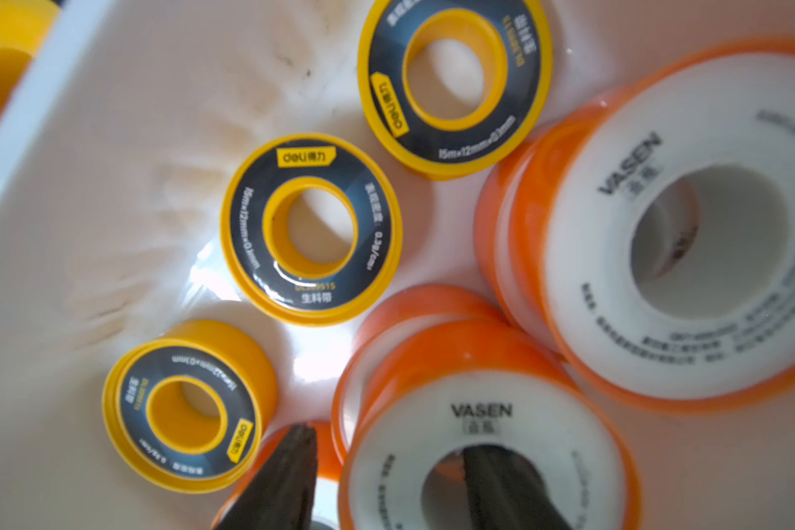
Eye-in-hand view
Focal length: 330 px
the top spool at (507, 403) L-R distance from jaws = Right by 2.6 cm.
